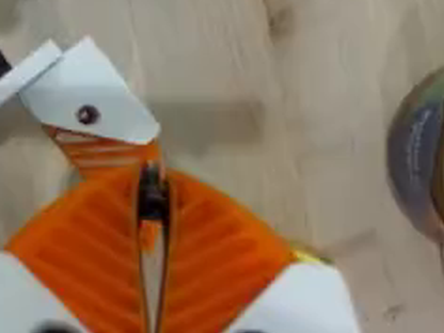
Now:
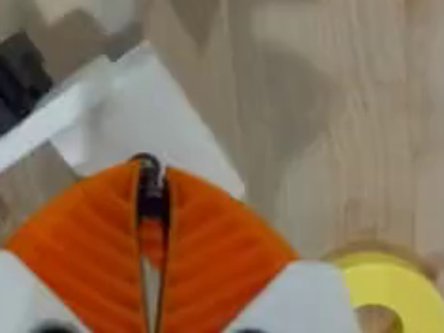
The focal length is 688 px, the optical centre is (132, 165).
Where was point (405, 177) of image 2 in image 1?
[293, 182]
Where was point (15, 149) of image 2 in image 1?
out of view
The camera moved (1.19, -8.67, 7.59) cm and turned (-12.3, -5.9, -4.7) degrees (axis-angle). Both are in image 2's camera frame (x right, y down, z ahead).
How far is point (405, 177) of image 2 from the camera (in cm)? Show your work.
In image 1: (293, 182)
Lens distortion: small
Corrected for the turn = (293, 182) rotated by (12.3, 5.9, 4.7) degrees = (378, 48)
Disparity in y = 48 - 177 = -129 px
Pixels from centre = 48 - 165 = -117 px
Depth = (focal length * move down - pixels from centre * move ahead) / disparity = (688 * (-8.67) - (-117) * 7.59) / (-129) = (-5964.96 - (-888.03)) / (-129) = -5076.93 / (-129) = 39.4 cm
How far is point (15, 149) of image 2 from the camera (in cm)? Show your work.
In image 1: out of view, so can't triangulate
Depth ≈ 19.4 cm
